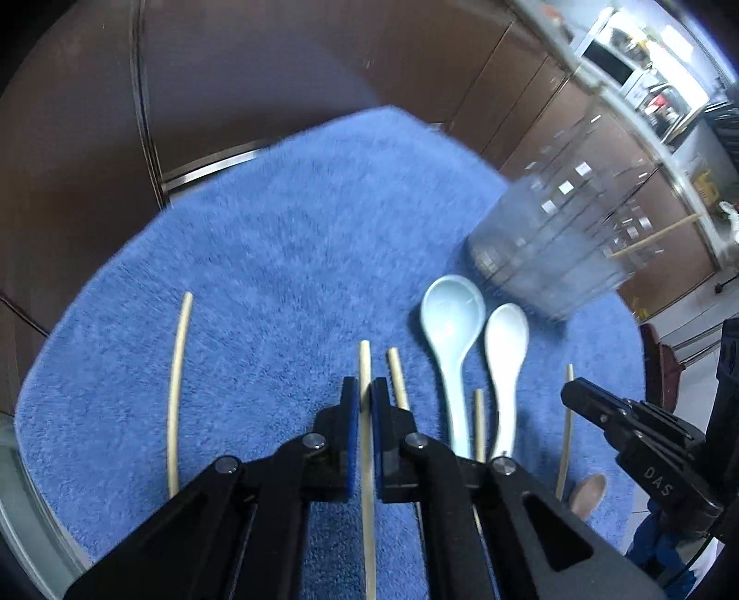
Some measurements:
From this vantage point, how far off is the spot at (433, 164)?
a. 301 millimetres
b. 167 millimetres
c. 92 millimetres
a

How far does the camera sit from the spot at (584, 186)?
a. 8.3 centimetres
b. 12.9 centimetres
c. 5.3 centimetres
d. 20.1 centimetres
b

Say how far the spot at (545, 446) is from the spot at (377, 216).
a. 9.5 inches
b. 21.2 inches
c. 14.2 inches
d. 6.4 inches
a

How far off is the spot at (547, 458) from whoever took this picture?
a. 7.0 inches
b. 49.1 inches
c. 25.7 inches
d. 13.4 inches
a

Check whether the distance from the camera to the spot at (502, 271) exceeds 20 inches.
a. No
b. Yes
a

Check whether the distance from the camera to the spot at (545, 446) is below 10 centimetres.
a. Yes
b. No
b

